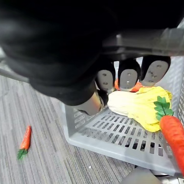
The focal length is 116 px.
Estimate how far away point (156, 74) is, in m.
0.093
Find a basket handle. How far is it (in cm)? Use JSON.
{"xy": [169, 38], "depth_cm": 5.7}
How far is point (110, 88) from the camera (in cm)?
10.8
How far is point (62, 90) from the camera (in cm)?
6.7
